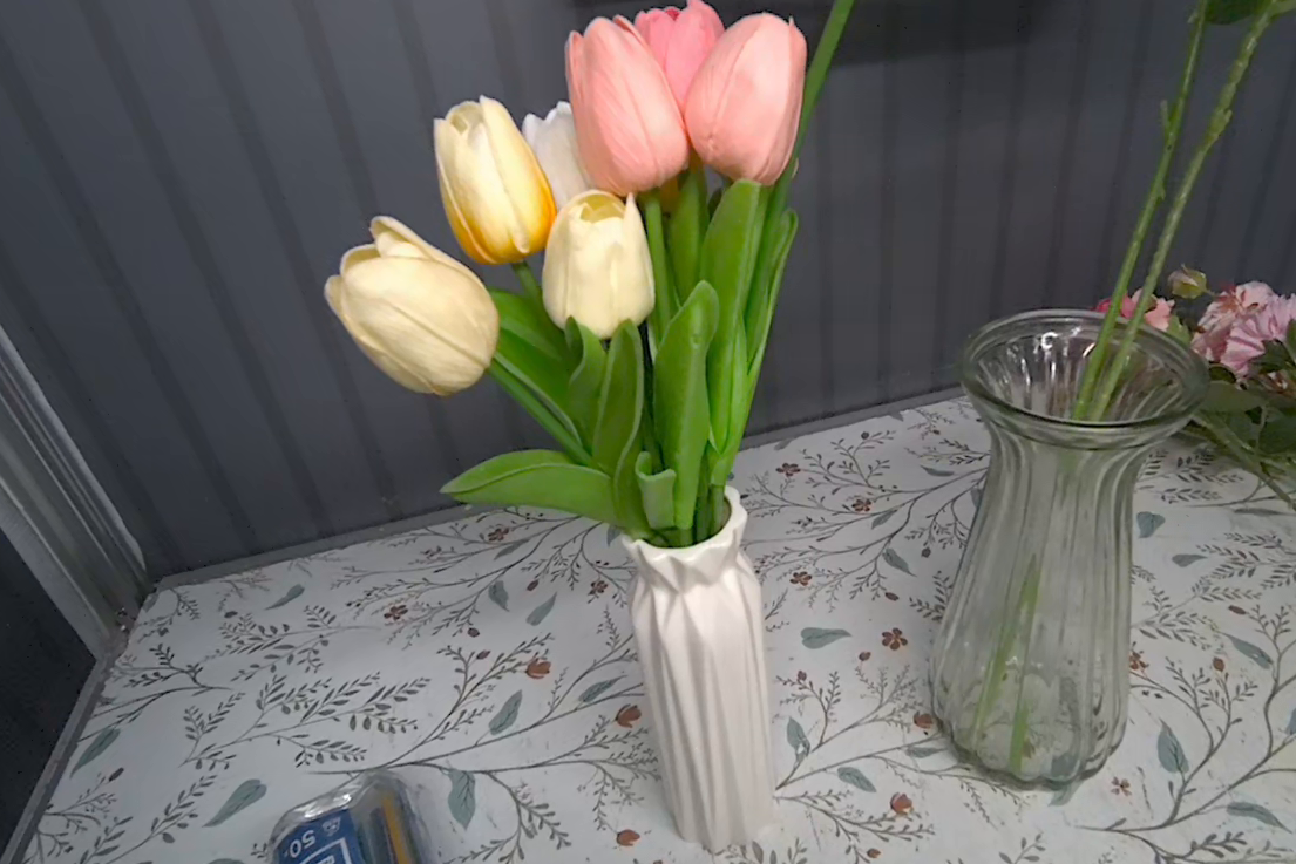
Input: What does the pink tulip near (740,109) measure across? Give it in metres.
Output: Close to 0.03 m.
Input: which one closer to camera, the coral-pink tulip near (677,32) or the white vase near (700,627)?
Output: The coral-pink tulip.
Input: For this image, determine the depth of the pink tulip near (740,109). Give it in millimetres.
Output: It's about 224 mm away.
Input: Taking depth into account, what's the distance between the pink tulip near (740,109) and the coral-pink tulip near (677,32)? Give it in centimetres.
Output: It's about 4 cm.
